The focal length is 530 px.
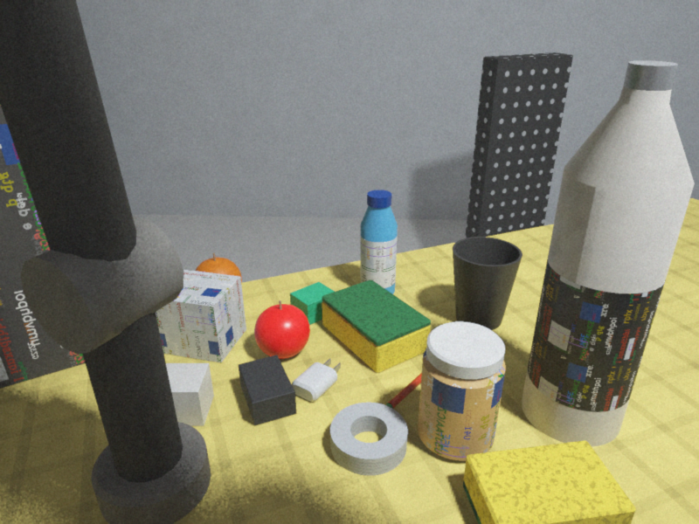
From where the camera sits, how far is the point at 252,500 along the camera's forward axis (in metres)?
0.418

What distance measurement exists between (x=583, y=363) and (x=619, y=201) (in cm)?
13.9

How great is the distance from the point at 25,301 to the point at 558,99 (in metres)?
1.709

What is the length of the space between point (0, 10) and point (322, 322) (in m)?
0.446

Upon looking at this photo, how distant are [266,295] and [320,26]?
92.54 inches

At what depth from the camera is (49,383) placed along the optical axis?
545mm

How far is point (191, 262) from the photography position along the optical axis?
265.8cm

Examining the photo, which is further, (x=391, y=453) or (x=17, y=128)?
(x=391, y=453)

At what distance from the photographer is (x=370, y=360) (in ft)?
1.831

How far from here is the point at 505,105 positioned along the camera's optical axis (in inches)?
66.92

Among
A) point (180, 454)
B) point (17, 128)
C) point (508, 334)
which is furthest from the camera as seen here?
point (508, 334)

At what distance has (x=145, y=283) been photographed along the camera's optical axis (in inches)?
13.01

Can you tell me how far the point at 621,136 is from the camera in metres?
0.367

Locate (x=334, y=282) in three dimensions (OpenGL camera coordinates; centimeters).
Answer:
(-2.1, -2.8, -73.0)

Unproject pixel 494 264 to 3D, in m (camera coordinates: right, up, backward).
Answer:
(0.176, -0.003, -0.642)

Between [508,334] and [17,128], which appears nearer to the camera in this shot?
[17,128]

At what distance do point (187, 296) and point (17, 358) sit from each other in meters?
0.176

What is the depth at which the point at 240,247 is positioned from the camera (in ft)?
9.213

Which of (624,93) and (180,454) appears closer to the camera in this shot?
(624,93)

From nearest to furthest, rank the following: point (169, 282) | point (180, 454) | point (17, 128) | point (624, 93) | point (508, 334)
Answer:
1. point (17, 128)
2. point (169, 282)
3. point (624, 93)
4. point (180, 454)
5. point (508, 334)

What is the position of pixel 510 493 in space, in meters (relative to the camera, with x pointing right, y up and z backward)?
(0.116, -0.166, -0.381)

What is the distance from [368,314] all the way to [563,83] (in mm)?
1496

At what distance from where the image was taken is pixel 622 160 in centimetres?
36.5
